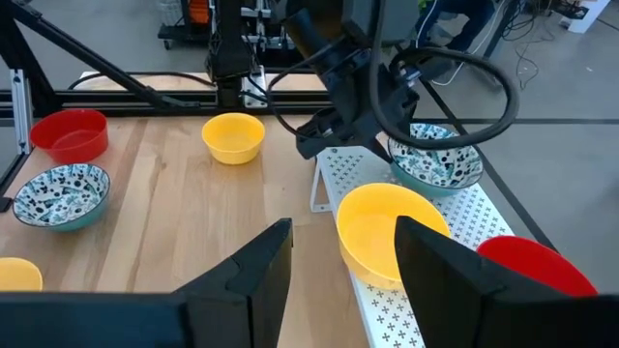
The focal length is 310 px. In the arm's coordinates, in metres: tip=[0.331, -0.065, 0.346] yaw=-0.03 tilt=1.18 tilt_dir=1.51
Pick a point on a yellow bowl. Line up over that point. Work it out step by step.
Yellow bowl: at (377, 202)
Going straight down, the gripper lands: below the image
Gap right in the image ≈ 0.082 m
Gap up in the image ≈ 0.183 m
Image right, in the arm's axes = (cos(yaw), sin(yaw)) = (cos(-0.03), sin(-0.03)) = (1.000, -0.030)
Image up, in the arm's axes = (-sin(yaw), cos(yaw)) = (0.030, 1.000)
Move = gap right × image right + gap up × image up = 0.082 × (1.000, -0.030) + 0.183 × (0.030, 1.000) = (0.087, 0.181) m
New position = tip + move = (0.331, -0.065) + (0.087, 0.181) = (0.418, 0.116) m
Length of the move = √(0.087² + 0.181²) = 0.201 m
Lined up already (within 0.02 m)? 0.201 ≥ 0.02, so no
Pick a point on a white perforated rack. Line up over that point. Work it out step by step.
White perforated rack: at (351, 168)
Going straight down, the gripper lands: below the image
Gap right in the image ≈ 0.061 m
Gap up in the image ≈ 0.262 m
Image right, in the arm's axes = (cos(yaw), sin(yaw)) = (cos(-0.03), sin(-0.03)) = (1.000, -0.030)
Image up, in the arm's axes = (-sin(yaw), cos(yaw)) = (0.030, 1.000)
Move = gap right × image right + gap up × image up = 0.061 × (1.000, -0.030) + 0.262 × (0.030, 1.000) = (0.069, 0.260) m
New position = tip + move = (0.331, -0.065) + (0.069, 0.260) = (0.400, 0.195) m
Length of the move = √(0.069² + 0.260²) = 0.269 m
Lined up already (within 0.02 m)? 0.269 ≥ 0.02, so no
